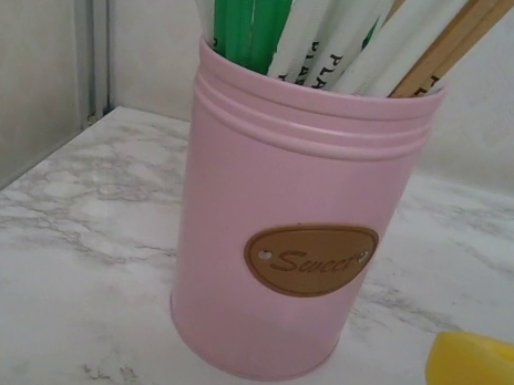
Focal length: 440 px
would the pink tin be more than 5cm across yes
Looking at this photo, what's the depth of the pink tin in cm? 15.8
